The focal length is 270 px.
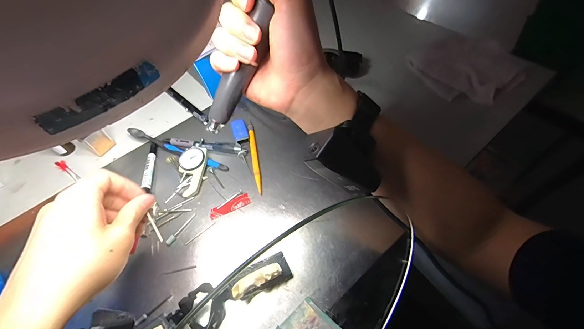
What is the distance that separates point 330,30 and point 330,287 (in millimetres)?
659

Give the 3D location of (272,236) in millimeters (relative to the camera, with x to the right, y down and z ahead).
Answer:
(-24, 92, 344)

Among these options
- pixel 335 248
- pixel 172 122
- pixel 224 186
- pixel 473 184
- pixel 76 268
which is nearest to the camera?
pixel 76 268

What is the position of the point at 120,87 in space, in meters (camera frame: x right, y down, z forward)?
(-0.063, -0.028, 0.100)

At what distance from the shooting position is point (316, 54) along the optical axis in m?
0.214

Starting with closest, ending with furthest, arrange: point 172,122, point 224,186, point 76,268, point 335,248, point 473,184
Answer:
1. point 76,268
2. point 473,184
3. point 335,248
4. point 224,186
5. point 172,122

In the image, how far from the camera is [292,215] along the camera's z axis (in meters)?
0.355

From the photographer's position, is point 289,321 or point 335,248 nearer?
point 289,321

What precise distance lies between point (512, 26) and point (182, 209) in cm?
117.0

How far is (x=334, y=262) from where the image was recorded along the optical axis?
0.315 m

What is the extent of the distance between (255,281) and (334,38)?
26.87 inches

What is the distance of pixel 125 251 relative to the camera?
223 millimetres

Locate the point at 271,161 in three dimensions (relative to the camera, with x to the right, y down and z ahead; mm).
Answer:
(-30, -5, 402)

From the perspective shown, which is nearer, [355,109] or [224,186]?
[355,109]

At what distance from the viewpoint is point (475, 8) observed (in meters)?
0.943

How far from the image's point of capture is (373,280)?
0.985 ft

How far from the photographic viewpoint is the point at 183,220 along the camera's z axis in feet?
1.174

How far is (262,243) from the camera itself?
33.9 cm

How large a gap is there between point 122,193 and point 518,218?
1.277ft

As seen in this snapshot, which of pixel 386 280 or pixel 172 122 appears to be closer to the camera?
pixel 386 280

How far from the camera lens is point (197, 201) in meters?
0.373

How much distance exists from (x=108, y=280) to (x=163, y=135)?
29.8 cm

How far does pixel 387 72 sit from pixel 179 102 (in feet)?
1.300
